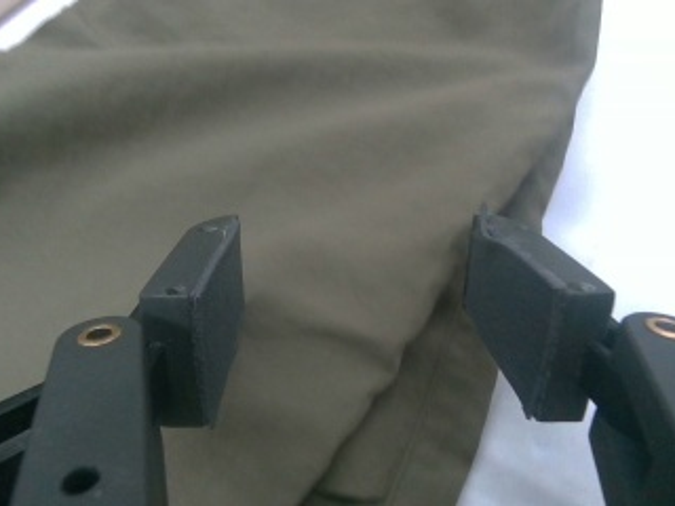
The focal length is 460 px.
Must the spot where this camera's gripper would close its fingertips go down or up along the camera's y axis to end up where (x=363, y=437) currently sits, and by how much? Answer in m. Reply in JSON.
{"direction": "down", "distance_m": 0.036}

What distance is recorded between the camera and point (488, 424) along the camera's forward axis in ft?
0.39

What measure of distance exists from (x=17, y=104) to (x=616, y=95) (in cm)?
23.1

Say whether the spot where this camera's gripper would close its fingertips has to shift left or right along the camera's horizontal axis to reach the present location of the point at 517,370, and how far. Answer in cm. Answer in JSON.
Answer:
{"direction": "right", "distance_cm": 2.7}

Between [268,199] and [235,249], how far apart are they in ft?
0.20

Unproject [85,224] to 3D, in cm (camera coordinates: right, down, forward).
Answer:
(-9.1, -1.0, 16.2)

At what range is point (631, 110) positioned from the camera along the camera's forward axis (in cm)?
17.1

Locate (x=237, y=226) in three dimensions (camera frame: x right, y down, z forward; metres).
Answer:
(-0.022, -0.006, 0.098)

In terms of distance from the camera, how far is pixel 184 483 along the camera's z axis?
0.10m

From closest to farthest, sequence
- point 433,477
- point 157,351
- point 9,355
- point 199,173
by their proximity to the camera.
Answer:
point 157,351, point 433,477, point 9,355, point 199,173

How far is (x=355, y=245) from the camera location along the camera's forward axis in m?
0.12

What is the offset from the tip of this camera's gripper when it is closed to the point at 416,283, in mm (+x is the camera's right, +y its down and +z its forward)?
(15, 1, 6)

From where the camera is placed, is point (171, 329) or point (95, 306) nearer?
point (171, 329)

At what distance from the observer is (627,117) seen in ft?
0.56

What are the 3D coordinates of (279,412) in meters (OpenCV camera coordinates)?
(-0.013, 0.037, 0.105)

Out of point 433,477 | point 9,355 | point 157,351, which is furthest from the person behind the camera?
point 9,355

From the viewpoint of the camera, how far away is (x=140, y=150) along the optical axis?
0.17m

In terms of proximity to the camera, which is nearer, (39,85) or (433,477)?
(433,477)

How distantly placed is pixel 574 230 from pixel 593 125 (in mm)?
48

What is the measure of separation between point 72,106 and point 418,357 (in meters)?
0.16

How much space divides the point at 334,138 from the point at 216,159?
0.146 ft

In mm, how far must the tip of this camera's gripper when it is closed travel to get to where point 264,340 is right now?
28

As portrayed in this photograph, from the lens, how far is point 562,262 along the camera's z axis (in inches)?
3.09

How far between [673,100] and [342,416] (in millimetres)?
165

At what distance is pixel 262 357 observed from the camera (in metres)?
0.11

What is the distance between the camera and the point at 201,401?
0.244 feet

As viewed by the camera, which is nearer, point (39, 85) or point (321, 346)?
point (321, 346)
